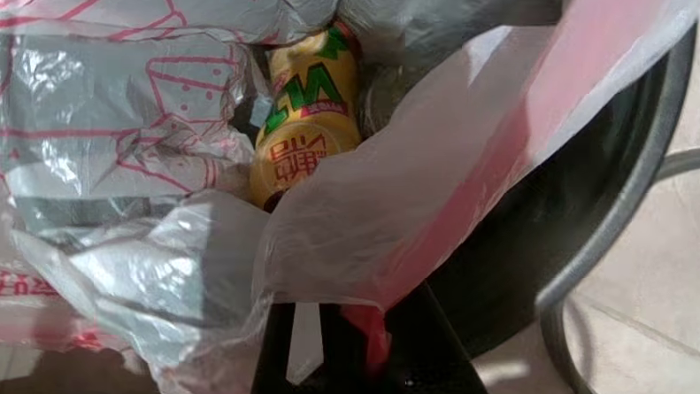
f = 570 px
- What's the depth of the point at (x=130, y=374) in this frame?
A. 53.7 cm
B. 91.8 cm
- A. 53.7 cm
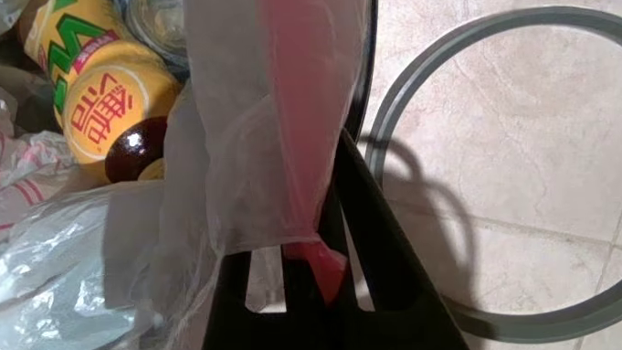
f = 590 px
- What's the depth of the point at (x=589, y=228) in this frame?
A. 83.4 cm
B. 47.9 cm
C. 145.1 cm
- B. 47.9 cm
